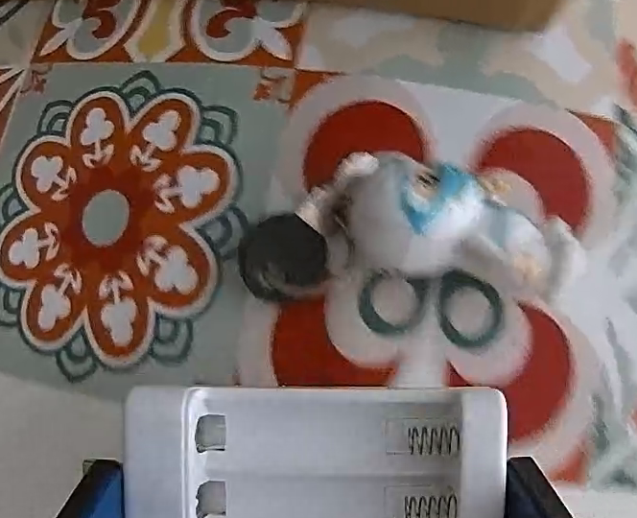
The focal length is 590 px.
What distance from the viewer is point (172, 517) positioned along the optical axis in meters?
0.10

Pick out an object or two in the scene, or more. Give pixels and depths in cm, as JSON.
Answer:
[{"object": "keychain", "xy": [400, 230], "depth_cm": 12.2}, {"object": "white battery holder", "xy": [314, 504], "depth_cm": 10.4}, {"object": "patterned tablecloth", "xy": [103, 221], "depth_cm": 15.7}]

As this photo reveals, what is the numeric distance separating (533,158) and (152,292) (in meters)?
0.11

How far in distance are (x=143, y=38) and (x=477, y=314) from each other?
0.414 ft

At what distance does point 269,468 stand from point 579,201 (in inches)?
4.02

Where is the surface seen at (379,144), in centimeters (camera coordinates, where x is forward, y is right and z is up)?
(15.2, 1.6, 3.0)

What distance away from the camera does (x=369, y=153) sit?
0.15 meters

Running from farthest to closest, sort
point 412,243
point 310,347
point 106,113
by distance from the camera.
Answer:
point 106,113, point 310,347, point 412,243

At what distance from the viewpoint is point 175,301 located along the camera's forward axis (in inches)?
5.90

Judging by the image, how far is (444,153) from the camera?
150mm

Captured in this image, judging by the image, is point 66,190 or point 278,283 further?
point 66,190

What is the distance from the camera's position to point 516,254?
12.1 cm

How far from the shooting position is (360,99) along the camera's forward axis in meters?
0.16

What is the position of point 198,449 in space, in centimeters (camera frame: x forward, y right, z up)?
(10.7, -2.3, -3.6)

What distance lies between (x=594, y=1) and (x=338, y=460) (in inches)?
5.94

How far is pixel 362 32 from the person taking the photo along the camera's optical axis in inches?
6.30

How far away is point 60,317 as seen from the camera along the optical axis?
0.15 m

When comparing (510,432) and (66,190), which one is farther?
(66,190)
